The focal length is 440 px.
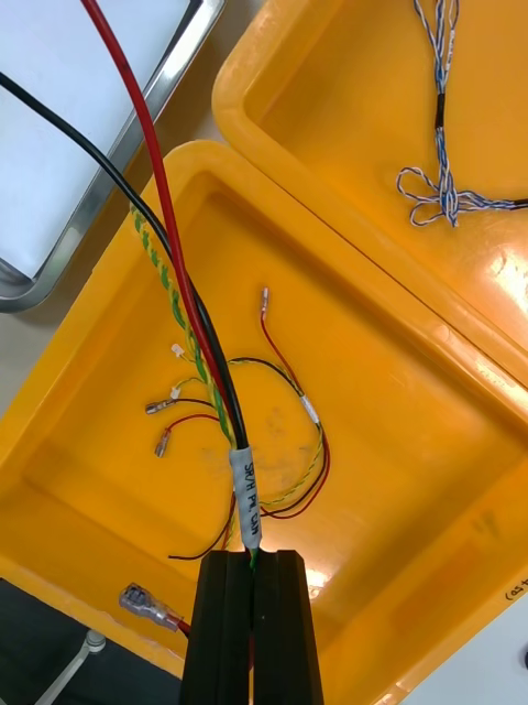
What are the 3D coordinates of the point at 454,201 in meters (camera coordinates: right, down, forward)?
(0.127, -0.096, 0.273)

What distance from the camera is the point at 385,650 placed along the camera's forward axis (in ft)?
1.08

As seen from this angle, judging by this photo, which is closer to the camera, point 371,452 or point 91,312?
point 91,312

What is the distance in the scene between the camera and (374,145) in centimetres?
27.0

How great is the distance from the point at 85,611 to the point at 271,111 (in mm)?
351

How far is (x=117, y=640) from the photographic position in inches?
11.89

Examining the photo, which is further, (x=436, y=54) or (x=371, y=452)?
(x=371, y=452)

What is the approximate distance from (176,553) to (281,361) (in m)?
0.18

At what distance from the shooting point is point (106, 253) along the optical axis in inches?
8.97

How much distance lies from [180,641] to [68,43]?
405 mm

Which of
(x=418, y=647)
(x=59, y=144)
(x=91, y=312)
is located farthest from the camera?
(x=418, y=647)

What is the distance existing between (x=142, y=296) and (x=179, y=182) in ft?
0.33

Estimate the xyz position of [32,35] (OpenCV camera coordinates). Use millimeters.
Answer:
(-131, -187, 254)

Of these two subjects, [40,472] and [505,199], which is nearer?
[505,199]

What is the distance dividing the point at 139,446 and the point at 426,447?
0.713 ft

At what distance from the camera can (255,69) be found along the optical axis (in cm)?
20.3

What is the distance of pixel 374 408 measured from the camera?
12.54 inches

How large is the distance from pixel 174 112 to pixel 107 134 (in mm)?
44

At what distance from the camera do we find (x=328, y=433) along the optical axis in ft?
1.06

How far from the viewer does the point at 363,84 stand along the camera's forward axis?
0.26 metres

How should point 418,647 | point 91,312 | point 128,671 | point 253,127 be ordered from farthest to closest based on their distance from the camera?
point 128,671
point 418,647
point 91,312
point 253,127

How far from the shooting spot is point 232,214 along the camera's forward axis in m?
0.28

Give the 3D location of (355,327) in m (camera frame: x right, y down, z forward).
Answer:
(0.070, -0.017, 0.302)
